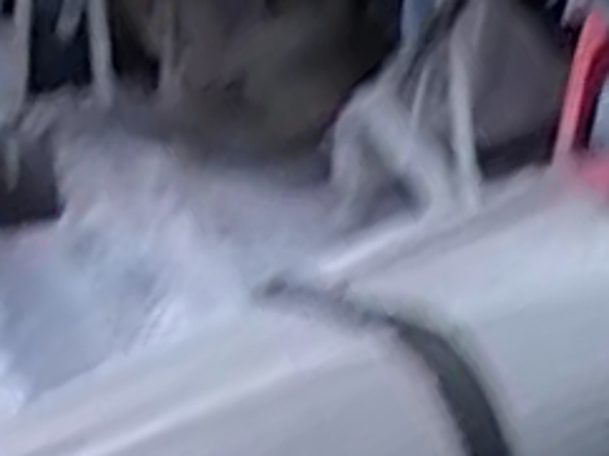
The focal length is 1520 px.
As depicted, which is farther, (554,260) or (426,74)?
(426,74)

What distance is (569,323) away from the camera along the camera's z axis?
1.161 meters

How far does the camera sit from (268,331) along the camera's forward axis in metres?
1.140

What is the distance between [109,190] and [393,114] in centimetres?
48.5

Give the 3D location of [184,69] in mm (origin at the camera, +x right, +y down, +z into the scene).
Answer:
(-214, -283, 2696)

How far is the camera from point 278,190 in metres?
2.526

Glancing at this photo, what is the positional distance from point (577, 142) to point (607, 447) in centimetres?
106.2

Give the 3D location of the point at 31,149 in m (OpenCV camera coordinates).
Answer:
(-0.438, -0.125, 2.417)

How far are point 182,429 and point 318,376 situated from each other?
106mm

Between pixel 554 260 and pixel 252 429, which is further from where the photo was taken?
pixel 554 260

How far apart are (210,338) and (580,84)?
1124 millimetres

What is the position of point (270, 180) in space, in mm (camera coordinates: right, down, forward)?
(-57, -80, 2534)

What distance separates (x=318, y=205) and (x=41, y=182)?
1.516 ft

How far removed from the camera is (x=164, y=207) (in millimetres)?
2507

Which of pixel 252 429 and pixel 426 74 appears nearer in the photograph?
pixel 252 429

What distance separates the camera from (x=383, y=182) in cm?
253.1

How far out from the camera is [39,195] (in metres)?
2.392

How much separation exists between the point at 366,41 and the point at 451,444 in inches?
70.35

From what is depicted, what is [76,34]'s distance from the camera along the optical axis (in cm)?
260.0

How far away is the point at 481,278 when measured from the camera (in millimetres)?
1197

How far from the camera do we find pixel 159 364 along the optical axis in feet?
3.644

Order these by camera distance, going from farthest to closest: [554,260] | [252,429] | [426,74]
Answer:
[426,74]
[554,260]
[252,429]

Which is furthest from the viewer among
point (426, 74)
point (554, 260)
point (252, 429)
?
point (426, 74)
